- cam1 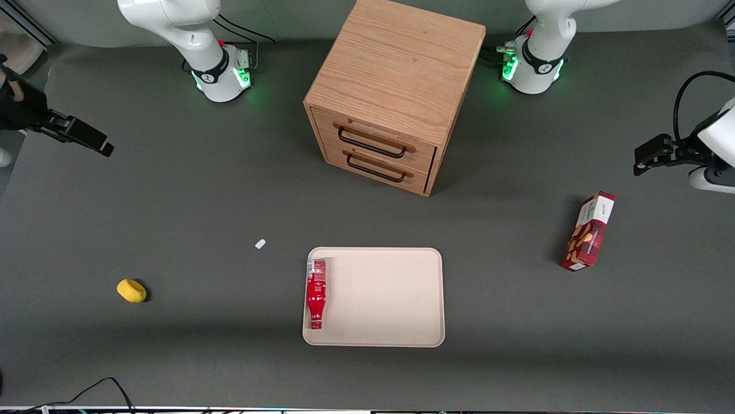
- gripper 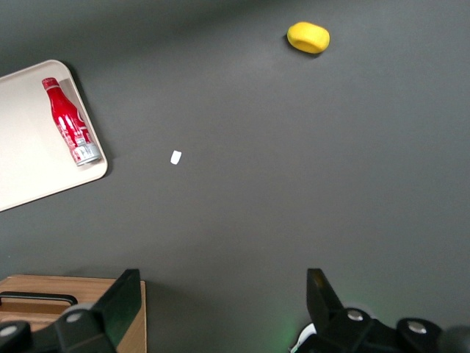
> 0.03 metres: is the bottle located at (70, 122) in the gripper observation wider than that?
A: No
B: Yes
B
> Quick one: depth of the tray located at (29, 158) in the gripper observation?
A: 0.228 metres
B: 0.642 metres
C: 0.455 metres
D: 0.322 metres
B
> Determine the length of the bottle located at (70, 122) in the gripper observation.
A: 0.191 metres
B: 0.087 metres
A
